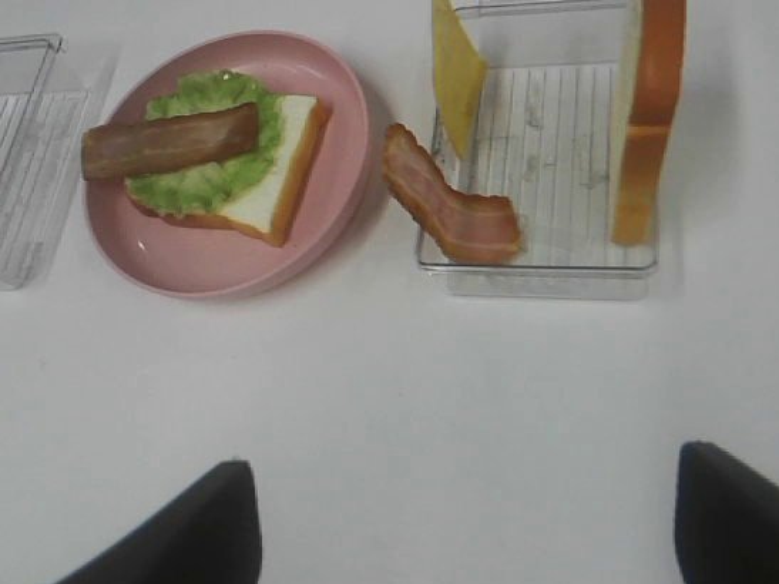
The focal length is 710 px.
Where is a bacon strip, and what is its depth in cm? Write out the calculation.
Position in the image: (160, 146)
Endpoints: (82, 156), (258, 129)
Span in pixels = √((258 − 82)² + (156 − 129)²) = 178 px
True span ≈ 12.5 cm
Distance from the camera = focal length × true span ÷ span in pixels = 710 × 12.5 ÷ 178 = 49.9 cm
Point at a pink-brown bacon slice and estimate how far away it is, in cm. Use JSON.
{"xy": [473, 227], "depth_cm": 43.1}
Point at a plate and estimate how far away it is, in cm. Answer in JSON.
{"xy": [178, 262], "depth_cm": 48.3}
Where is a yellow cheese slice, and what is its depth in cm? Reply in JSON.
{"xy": [460, 70], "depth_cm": 46.1}
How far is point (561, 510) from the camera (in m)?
0.380
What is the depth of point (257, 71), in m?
0.529
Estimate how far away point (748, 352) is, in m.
0.392
